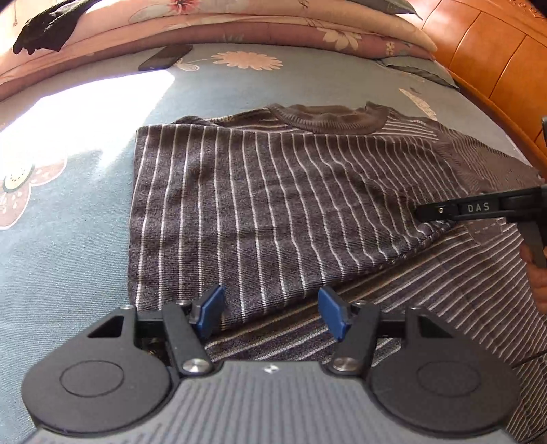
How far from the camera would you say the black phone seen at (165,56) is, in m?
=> 0.433 m.
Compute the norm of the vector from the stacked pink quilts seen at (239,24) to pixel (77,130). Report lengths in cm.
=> 52.4 cm.
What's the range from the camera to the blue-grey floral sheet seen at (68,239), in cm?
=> 16.9 cm.
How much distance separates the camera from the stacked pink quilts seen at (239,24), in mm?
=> 516 mm.
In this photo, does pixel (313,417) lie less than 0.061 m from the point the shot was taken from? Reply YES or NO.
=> YES.
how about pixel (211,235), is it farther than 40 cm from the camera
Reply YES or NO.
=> NO.
